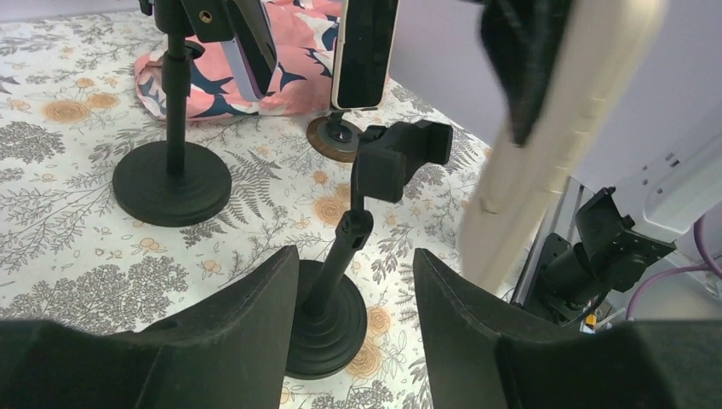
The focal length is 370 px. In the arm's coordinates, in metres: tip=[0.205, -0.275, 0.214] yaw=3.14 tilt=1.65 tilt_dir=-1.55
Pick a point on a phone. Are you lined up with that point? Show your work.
Phone: pixel (362, 55)
Where the gripper would land if it went straight down: (273, 404)
Gap right in the picture ≈ 0.023 m
Gap up in the picture ≈ 0.355 m
Picture right, in the arm's axes = (cos(yaw), sin(yaw)) = (cos(3.14), sin(3.14)) = (-1.000, 0.002)
Picture up, in the arm's axes = (-sin(yaw), cos(yaw)) = (-0.002, -1.000)
Move = gap right × picture right + gap up × picture up = 0.023 × (-1.000, 0.002) + 0.355 × (-0.002, -1.000) = (-0.024, -0.355) m
Goal = tip + move = (0.205, -0.275) + (-0.024, -0.355) = (0.181, -0.630) m
Length of the move = √((-0.024)² + (-0.355)²) = 0.356 m
Lined up (within 0.02 m)? 0.356 ≥ 0.02, so no
